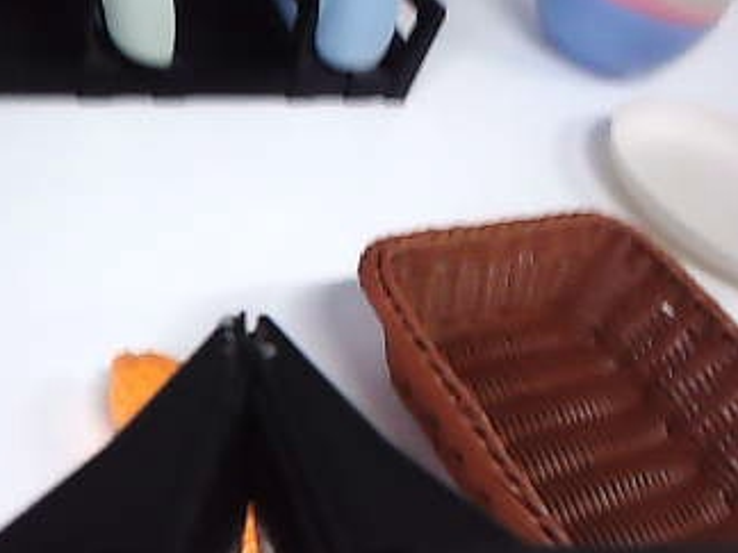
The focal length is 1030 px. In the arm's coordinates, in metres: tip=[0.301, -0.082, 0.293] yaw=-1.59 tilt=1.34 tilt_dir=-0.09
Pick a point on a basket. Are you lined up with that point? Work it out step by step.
Basket: pixel (586, 392)
Spot straight below the gripper: below the image
Gap right in the image ~ 0.243 m
Gap up in the image ~ 0.257 m
Image right, in the arm's axes = (cos(yaw), sin(yaw)) = (cos(-1.59), sin(-1.59)) = (-0.019, -1.000)
Image up, in the arm's axes = (-sin(yaw), cos(yaw)) = (1.000, -0.019)
Move = gap right * image right + gap up * image up = 0.243 * (-0.019, -1.000) + 0.257 * (1.000, -0.019) = (0.252, -0.248) m
Target = tip + move = (0.301, -0.082) + (0.252, -0.248) = (0.553, -0.330) m
Distance to move = sqrt(0.252**2 + (-0.248)**2) = 0.354 m
Lined up (within 0.02 m)? 0.354 >= 0.02, so no
